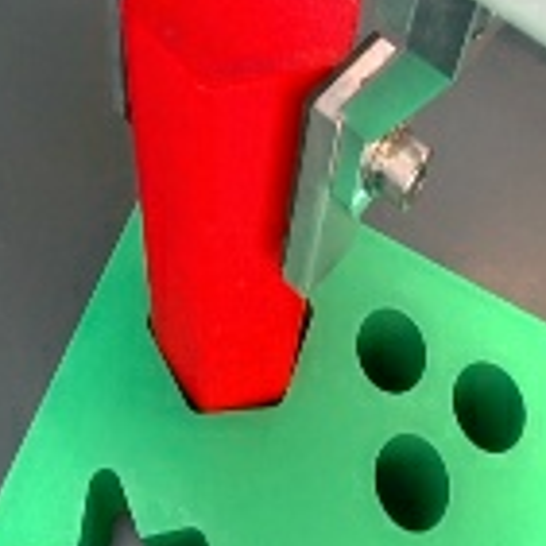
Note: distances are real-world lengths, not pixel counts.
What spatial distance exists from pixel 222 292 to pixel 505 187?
18.6 cm

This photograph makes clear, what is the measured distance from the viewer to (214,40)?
11.3cm

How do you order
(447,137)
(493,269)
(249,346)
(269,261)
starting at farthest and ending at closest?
(447,137), (493,269), (249,346), (269,261)

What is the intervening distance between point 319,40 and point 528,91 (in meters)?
0.225

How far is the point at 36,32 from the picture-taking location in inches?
11.57

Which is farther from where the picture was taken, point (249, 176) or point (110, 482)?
point (110, 482)

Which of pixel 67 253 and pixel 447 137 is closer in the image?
pixel 67 253

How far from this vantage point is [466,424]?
0.225 meters

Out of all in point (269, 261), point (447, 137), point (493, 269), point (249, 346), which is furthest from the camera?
point (447, 137)

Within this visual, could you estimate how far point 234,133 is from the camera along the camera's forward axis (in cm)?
11.4

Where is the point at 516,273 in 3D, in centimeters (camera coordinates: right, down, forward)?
(10.2, 0.0, 27.2)

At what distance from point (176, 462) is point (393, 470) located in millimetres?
75

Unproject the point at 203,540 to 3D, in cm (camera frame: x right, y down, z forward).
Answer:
(-2.1, 5.9, 17.7)

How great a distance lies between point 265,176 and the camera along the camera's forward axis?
124 millimetres

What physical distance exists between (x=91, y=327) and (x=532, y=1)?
0.501 feet

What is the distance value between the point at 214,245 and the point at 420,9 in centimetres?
5.5

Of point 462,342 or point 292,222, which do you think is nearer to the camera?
point 292,222

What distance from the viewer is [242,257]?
0.138 meters

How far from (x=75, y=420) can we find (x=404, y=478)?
0.110 meters

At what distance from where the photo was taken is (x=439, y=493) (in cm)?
19.3

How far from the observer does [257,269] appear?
0.469 feet

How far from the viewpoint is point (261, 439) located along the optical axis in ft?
0.605

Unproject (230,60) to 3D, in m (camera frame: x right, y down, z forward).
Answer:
(-0.008, -0.029, 0.111)
